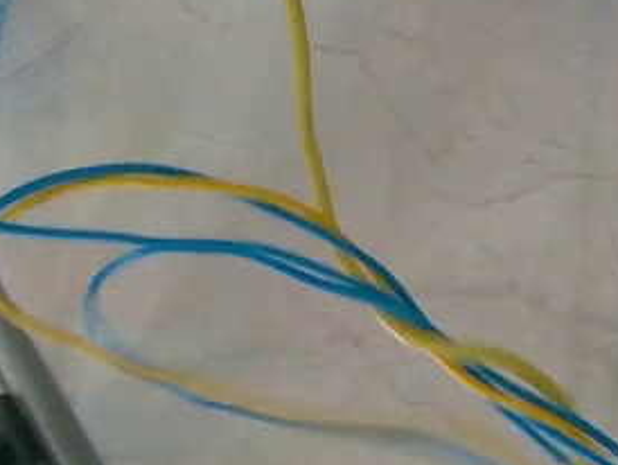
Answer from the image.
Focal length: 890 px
1. Tell me how far into the scene the spot at (528,116) sits, measured from the camera. Tell me briefly.
25.4 centimeters from the camera.
2. Which is closest to the camera between the spot at (440,186) and the spot at (181,283)? Tell me briefly.
The spot at (440,186), I think.
3. Does the spot at (170,215) lie beyond 30 centimeters of the camera?
Yes.
4. What is the distance between the spot at (472,452) and the spot at (440,186), measured point to point? Tell me briefly.
I'd say 8.4 centimeters.
5. what depth is the spot at (201,136) at
Tell me briefly.
Estimated at 40.0 centimeters.
6. Along the viewing direction, how far away is the spot at (472,452)? Tell me briefly.
Somewhere near 25.4 centimeters.
